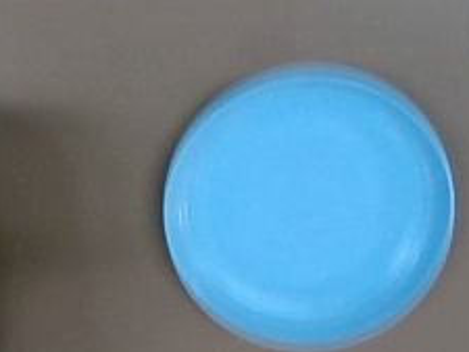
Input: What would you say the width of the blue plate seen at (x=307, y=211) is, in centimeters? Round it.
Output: 20 centimetres wide.
